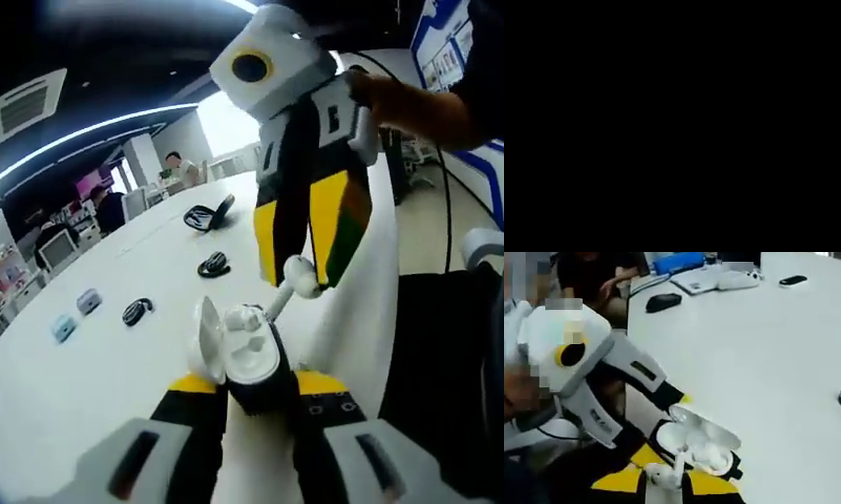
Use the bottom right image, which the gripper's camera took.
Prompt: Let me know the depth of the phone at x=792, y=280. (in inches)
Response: 18.7 in

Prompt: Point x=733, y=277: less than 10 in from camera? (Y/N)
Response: N

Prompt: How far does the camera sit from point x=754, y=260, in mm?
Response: 550 mm

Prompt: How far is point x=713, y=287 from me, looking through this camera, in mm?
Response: 552 mm

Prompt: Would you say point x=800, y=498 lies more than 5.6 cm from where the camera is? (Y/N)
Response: Y

